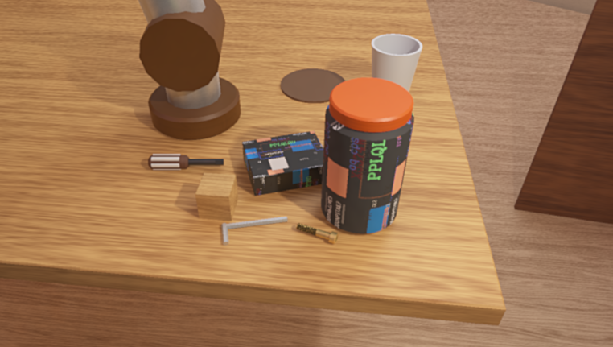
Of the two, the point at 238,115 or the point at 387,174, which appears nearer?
the point at 387,174

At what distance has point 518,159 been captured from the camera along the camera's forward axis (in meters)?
1.68

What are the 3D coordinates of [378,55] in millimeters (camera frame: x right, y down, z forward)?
(96, -157, 653)

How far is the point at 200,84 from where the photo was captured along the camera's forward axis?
0.61m

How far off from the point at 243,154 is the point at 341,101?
0.20 metres

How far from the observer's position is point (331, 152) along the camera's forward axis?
47.3 centimetres

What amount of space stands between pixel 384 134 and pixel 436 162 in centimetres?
20.6

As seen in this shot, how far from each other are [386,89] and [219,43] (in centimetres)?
23.7

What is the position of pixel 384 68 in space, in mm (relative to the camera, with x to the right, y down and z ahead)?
(105, -141, 657)

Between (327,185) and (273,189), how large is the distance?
8.7cm

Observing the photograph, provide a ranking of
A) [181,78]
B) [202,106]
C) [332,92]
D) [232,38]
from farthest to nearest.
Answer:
[232,38] > [202,106] > [181,78] > [332,92]

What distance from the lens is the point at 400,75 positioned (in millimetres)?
660

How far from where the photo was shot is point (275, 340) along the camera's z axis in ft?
3.70

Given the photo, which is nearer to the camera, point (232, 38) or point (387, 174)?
point (387, 174)

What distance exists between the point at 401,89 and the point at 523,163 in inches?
53.30

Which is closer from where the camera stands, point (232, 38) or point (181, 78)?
point (181, 78)

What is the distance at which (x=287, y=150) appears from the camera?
1.935 ft

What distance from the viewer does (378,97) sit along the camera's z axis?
460mm

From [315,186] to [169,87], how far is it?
0.731ft

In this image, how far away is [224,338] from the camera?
3.704 feet

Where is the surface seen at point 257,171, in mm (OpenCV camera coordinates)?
(-56, -2, 558)

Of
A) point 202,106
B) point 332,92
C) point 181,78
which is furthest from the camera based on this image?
point 202,106

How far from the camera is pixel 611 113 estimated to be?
1234 millimetres
